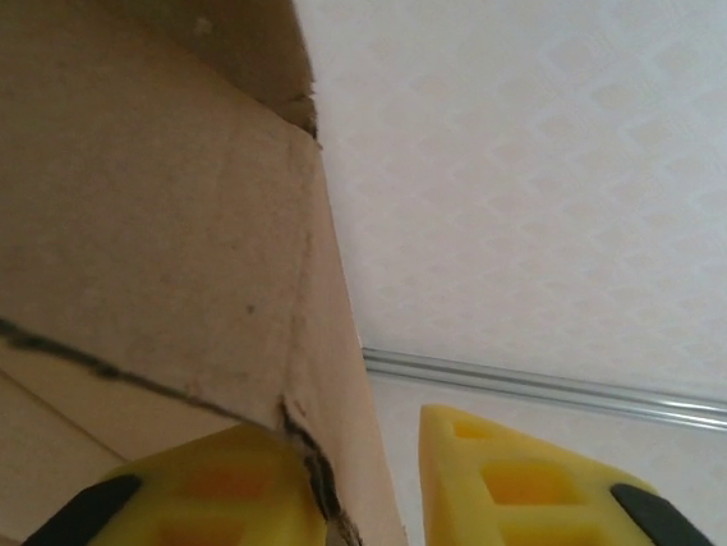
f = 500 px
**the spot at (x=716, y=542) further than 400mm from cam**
yes

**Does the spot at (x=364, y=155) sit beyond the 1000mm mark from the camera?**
no

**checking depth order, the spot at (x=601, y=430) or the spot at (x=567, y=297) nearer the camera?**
spot at (x=567, y=297)

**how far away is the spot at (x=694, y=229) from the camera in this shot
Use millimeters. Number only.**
455

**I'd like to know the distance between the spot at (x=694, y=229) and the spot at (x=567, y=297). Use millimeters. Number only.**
163

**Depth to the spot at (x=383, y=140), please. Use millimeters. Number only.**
474

